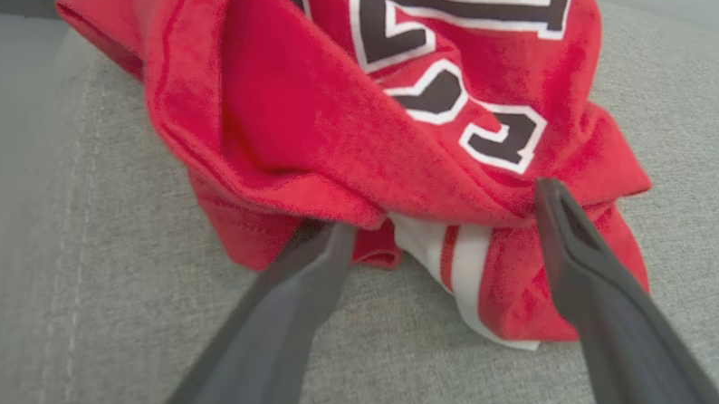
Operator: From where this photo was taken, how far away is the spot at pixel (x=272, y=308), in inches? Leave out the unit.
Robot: 3.1
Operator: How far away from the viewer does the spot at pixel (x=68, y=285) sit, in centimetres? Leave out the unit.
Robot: 15.2
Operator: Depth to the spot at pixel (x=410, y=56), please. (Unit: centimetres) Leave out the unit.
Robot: 10.2
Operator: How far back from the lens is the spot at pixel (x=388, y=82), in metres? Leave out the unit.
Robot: 0.100
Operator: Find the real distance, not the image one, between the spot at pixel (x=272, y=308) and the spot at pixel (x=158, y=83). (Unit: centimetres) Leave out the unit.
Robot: 4.5
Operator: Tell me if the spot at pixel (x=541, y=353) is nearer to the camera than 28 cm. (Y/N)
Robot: Y
